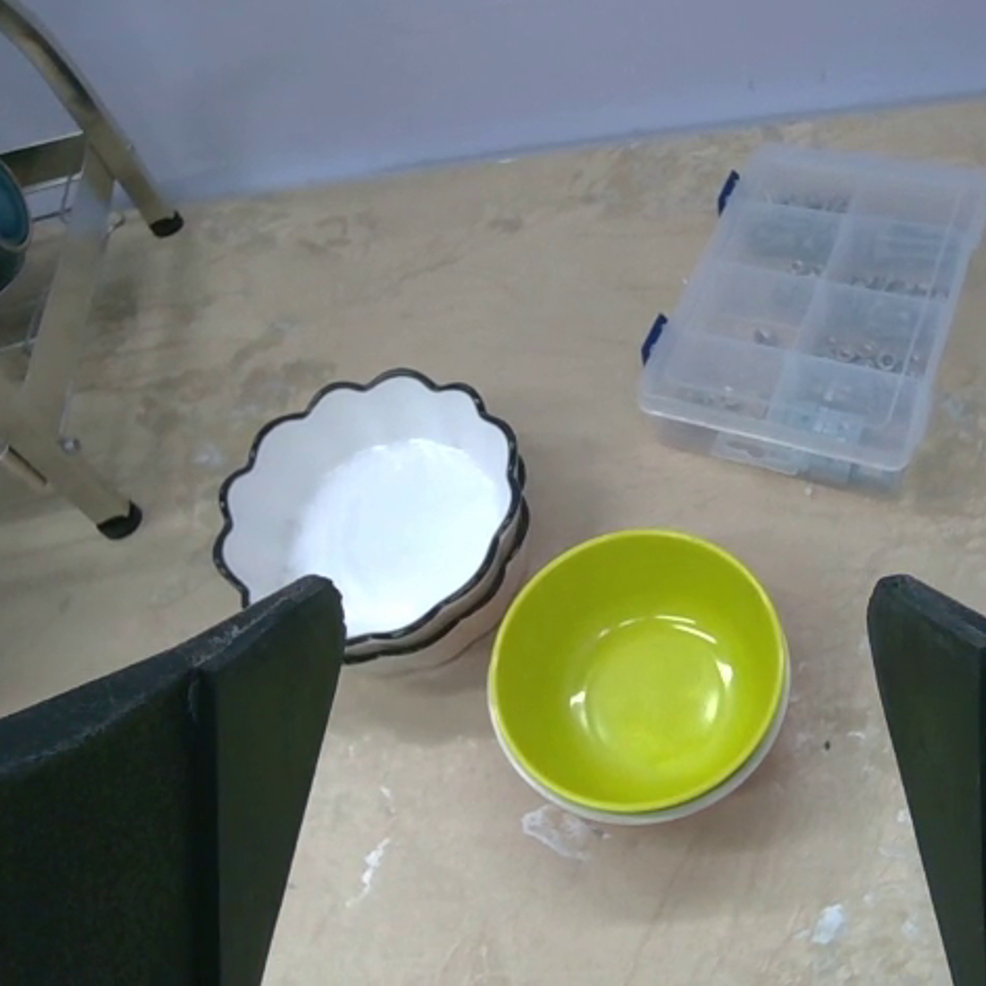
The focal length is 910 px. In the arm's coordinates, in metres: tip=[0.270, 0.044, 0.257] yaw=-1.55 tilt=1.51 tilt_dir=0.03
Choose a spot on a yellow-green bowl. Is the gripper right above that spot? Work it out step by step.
Yellow-green bowl: at (638, 673)
Spot straight below the gripper: (718, 902)
Gap right in the picture ≈ -0.026 m
Gap up in the picture ≈ 0.089 m
Picture right, in the arm's axes = (cos(yaw), sin(yaw)) = (cos(-1.55), sin(-1.55)) = (0.021, -1.000)
Picture up, in the arm's axes = (-sin(yaw), cos(yaw)) = (1.000, 0.021)
Move = gap right × picture right + gap up × picture up = -0.026 × (0.021, -1.000) + 0.089 × (1.000, 0.021) = (0.088, 0.028) m
New position = tip + move = (0.270, 0.044) + (0.088, 0.028) = (0.358, 0.072) m
Length of the move = √(0.088² + 0.028²) = 0.092 m
Lined up (within 0.02 m)? 0.092 ≥ 0.02, so no
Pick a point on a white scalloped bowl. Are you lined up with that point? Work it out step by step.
White scalloped bowl: at (372, 496)
Spot straight below the gripper: (718, 902)
Gap right in the picture ≈ -0.155 m
Gap up in the picture ≈ 0.187 m
Picture right, in the arm's axes = (cos(yaw), sin(yaw)) = (cos(-1.55), sin(-1.55)) = (0.021, -1.000)
Picture up, in the arm's axes = (-sin(yaw), cos(yaw)) = (1.000, 0.021)
Move = gap right × picture right + gap up × picture up = -0.155 × (0.021, -1.000) + 0.187 × (1.000, 0.021) = (0.184, 0.159) m
New position = tip + move = (0.270, 0.044) + (0.184, 0.159) = (0.454, 0.203) m
Length of the move = √(0.184² + 0.159²) = 0.243 m
Lined up (within 0.02 m)? 0.243 ≥ 0.02, so no
